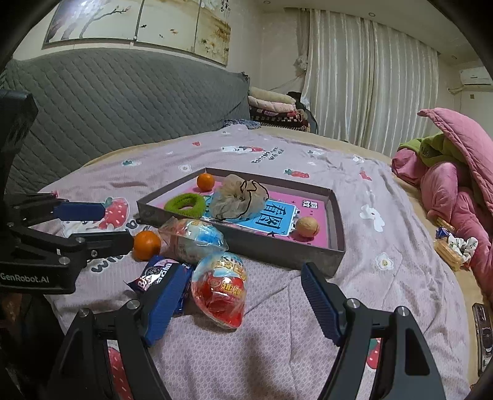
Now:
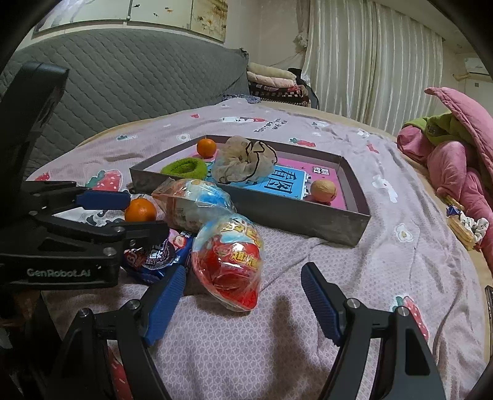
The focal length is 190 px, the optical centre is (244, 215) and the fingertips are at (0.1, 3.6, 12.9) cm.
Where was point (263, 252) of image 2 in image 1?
[248, 283]
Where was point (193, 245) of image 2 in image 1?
[192, 277]
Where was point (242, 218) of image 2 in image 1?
[231, 256]
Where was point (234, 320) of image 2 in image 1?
[223, 335]
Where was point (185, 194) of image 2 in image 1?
[186, 233]
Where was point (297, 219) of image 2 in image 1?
[281, 254]
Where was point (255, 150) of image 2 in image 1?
[248, 188]
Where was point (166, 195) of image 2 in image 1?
[170, 232]
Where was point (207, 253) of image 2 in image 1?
[202, 284]
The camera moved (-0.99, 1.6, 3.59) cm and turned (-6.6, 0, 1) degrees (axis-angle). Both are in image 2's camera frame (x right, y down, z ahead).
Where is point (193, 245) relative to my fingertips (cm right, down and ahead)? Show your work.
Same point in image 1: (192, 277)
Lens distortion: small
Without the rotation = (192, 277) rotated by (6.6, 0, -1) degrees = (194, 254)
Parallax in y = 254 - 245 = 9 px, too small to triangulate
Depth: about 12.5 cm
Right of the camera: about -3.5 cm
Down from the camera: about 2.1 cm
From the fingertips = (right, down, depth) - fingertips = (-3.5, 2.1, 12.5) - (0.1, 3.6, 12.9) = (-3.6, -1.5, -0.4) cm
Between the fingers? maybe
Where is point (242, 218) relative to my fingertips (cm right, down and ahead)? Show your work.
Same point in image 1: (231, 256)
Lens distortion: small
Without the rotation = (231, 256) rotated by (6.6, 0, -1) degrees = (232, 234)
Parallax in y = 234 - 218 = 16 px
Pixels from centre = 234 - 215 = 19 px
Depth = (focal length * move down - pixels from centre * move ahead) / parallax = (190 * 1.6 - 19 * 3.59) / 16 = (304 - 68.21) / 16 = 235.79 / 16 = 14.7 cm
Right of the camera = (x - centre x) * depth / focal length = (242 - 244) * 14.7 / 190 = -0.2 cm
Down from the camera = (y - centre y) * depth / focal length = (218 - 215) * 14.7 / 190 = 0.2 cm
From the fingertips = (right, down, depth) - fingertips = (-0.2, 0.2, 14.7) - (0.1, 3.6, 12.9) = (-0.3, -3.4, 1.8) cm
Between the fingers? no
